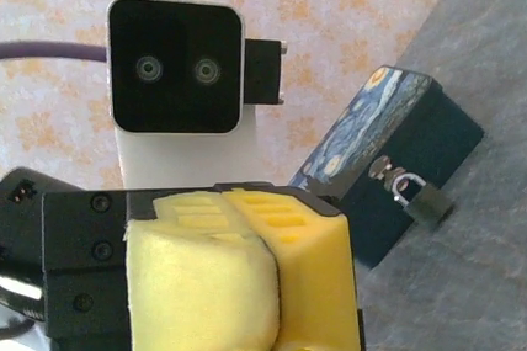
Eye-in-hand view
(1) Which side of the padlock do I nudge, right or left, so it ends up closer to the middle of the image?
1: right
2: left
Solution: 1
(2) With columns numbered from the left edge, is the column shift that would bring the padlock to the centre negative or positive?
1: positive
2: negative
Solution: 2
